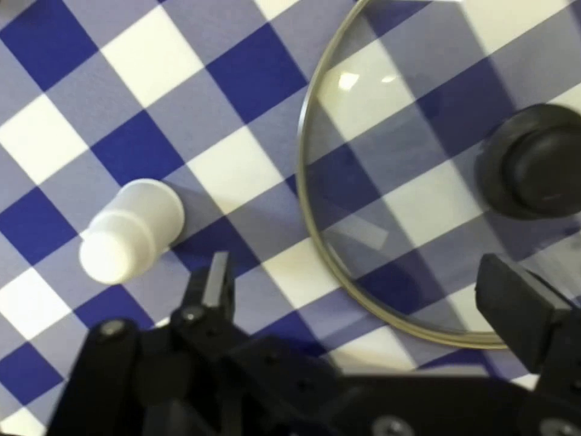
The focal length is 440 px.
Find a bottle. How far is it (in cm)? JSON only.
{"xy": [134, 230], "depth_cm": 23.1}
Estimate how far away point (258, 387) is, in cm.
8.6
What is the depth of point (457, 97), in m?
0.25
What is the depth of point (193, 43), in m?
0.26
